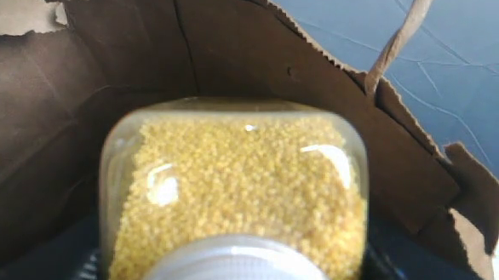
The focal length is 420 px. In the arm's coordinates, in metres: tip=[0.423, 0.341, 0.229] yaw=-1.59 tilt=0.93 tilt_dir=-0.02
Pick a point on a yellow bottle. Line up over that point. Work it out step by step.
Yellow bottle: at (235, 190)
Spot straight below the gripper: (230, 239)
Offset right in the picture: about -0.001 m
Offset up in the picture: about -0.005 m, after correcting for the viewing angle (in raw pixels, the point is above the landing spot)
Picture right, in the arm's axes = (cos(yaw), sin(yaw)) = (cos(-1.59), sin(-1.59)) = (-0.019, -1.000)
Picture up, in the arm's axes = (-sin(yaw), cos(yaw)) = (1.000, -0.019)
Move = offset right * picture right + offset up * picture up = -0.001 * (-0.019, -1.000) + (-0.005) * (1.000, -0.019) = (-0.005, 0.001) m
New position = tip + move = (0.423, 0.341) + (-0.005, 0.001) = (0.418, 0.342) m
Distance to move = sqrt((-0.005)^2 + 0.001^2) = 0.005 m
Lined up already (within 0.02 m)? 0.005 < 0.02, so yes
